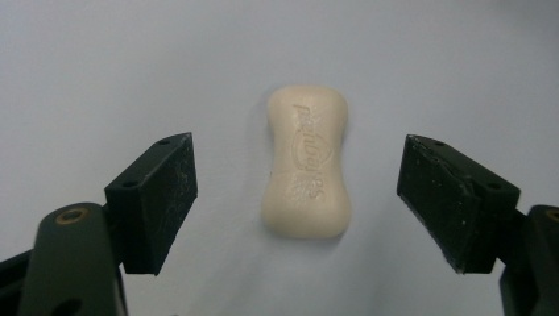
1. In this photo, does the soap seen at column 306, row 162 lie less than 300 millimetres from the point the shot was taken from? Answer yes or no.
Yes.
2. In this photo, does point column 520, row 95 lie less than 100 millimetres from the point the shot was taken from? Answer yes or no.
No.
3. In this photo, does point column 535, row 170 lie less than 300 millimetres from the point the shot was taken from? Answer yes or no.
Yes.
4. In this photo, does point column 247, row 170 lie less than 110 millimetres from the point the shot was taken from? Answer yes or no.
No.
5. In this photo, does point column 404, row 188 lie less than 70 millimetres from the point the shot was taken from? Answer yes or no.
No.
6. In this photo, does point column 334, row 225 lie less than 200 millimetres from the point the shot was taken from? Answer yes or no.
Yes.
